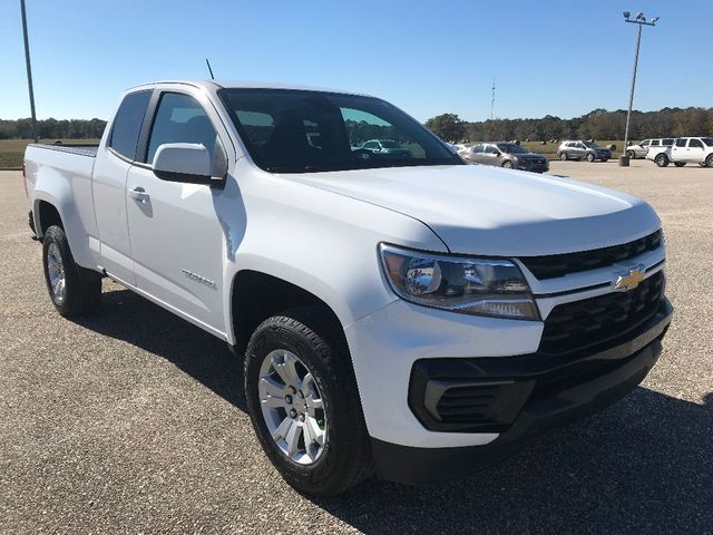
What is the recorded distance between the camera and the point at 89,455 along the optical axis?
9.87 ft

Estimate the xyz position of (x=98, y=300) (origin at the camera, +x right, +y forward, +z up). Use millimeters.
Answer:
(-2260, 5203, -288)

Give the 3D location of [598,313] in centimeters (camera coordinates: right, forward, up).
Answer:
(96, 235, -18)

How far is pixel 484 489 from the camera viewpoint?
8.92 ft

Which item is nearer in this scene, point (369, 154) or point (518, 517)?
point (518, 517)

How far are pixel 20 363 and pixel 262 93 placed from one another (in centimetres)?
258

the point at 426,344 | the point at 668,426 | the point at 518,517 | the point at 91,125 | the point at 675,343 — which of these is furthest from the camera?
the point at 91,125

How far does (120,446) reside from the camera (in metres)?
3.10

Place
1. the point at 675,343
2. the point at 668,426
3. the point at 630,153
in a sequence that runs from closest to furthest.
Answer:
the point at 668,426 < the point at 675,343 < the point at 630,153

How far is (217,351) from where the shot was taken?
4422mm

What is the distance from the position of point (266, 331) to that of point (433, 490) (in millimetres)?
1057

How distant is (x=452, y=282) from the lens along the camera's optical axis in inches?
83.2

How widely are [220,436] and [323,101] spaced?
2.14 m

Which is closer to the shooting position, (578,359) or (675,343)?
(578,359)

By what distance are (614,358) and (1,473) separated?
286 cm

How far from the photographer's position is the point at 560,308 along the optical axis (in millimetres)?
2193

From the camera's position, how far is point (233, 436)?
10.5ft

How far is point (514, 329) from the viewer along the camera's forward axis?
2086mm

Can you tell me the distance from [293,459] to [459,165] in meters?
2.04

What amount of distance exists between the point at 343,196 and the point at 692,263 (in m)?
6.34

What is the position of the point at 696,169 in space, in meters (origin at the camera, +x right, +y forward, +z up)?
(18.08, 31.53, 5.18)

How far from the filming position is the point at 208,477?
282 centimetres

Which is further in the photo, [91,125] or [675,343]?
[91,125]
